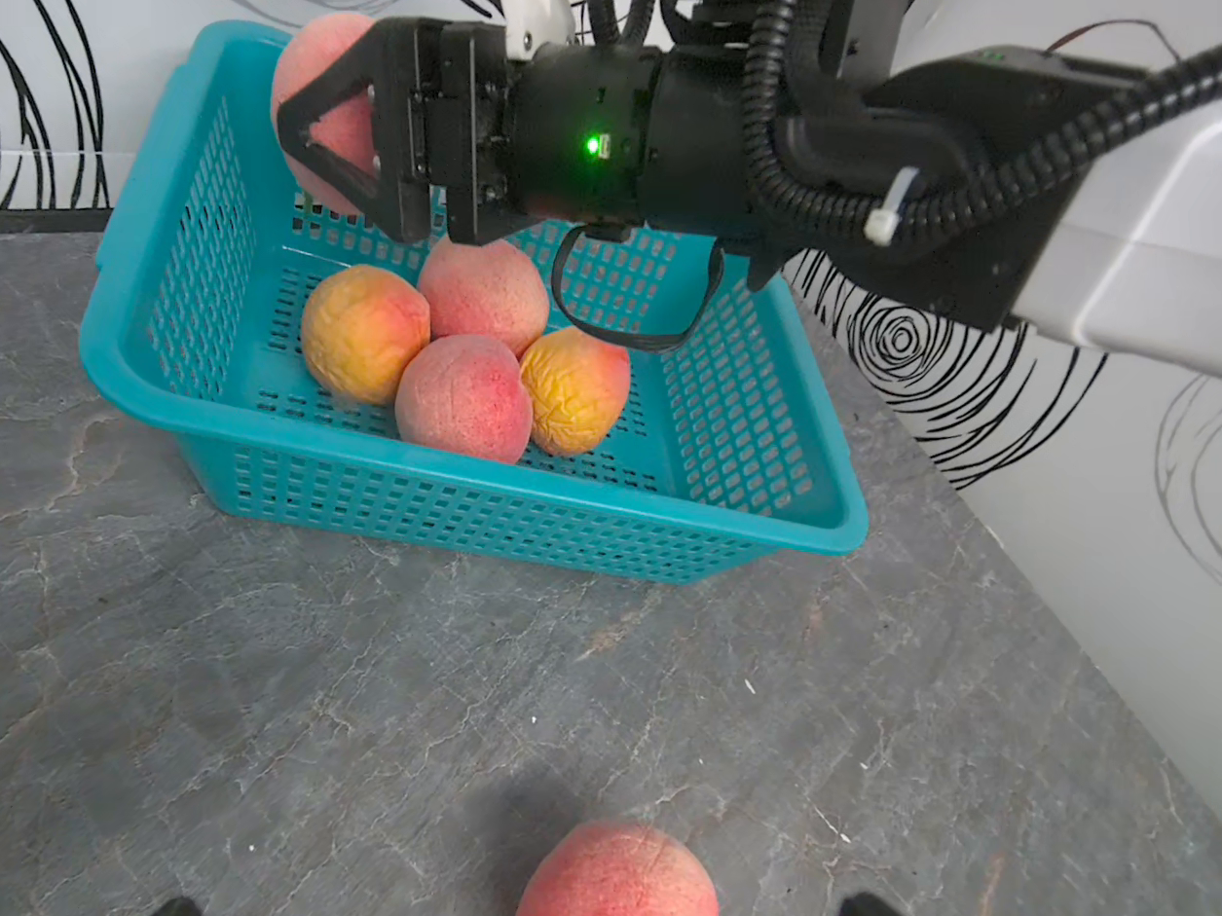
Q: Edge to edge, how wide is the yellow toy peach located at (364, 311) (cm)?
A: 6.0 cm
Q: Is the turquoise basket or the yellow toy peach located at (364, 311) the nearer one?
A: the yellow toy peach
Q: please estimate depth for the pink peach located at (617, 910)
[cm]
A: 23.1 cm
